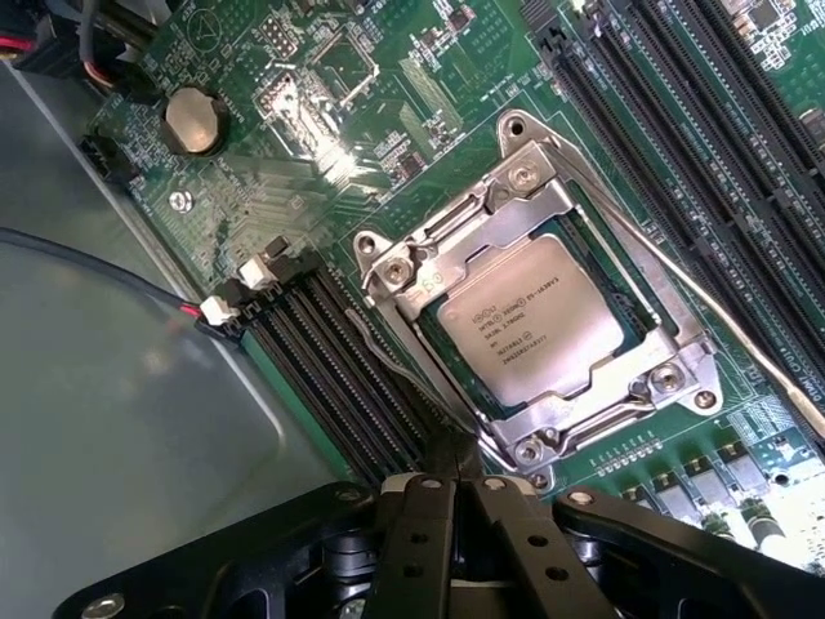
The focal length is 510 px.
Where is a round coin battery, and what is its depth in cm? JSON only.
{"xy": [195, 120], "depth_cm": 16.3}
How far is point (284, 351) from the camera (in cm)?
17.8
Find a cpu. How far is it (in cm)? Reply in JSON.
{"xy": [531, 320], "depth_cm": 14.7}
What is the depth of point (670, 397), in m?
0.144
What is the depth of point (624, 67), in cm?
12.9
